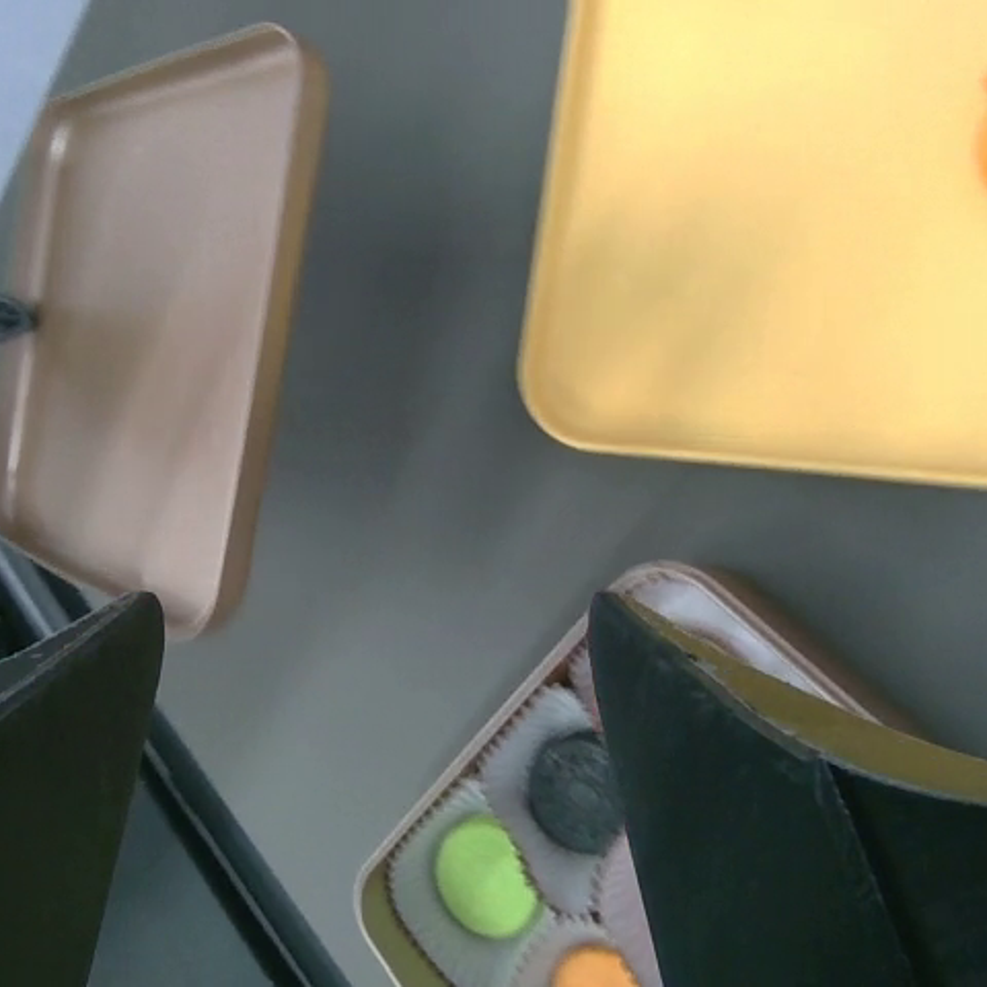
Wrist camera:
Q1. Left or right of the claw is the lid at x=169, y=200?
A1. left

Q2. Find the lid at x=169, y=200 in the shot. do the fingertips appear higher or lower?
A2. lower

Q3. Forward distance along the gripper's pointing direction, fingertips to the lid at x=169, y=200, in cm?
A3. 18.8 cm

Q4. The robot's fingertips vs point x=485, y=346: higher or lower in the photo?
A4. lower

